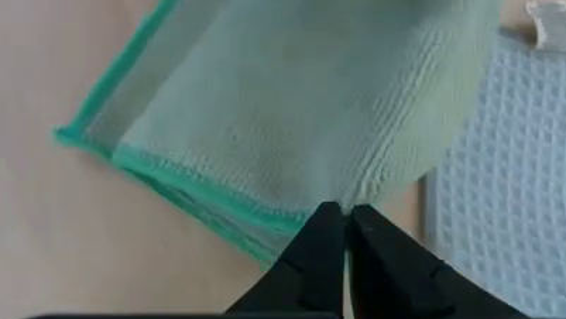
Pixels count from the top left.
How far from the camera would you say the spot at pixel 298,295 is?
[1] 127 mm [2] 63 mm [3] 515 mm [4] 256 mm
2

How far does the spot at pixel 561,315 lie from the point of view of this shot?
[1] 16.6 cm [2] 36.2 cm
1

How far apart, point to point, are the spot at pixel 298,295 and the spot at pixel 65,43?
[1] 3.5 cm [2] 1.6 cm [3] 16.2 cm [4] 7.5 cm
3

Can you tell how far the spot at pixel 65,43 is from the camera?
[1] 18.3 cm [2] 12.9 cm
1

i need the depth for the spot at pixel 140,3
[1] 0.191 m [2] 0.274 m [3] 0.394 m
1

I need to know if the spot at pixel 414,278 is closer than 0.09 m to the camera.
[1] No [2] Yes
2

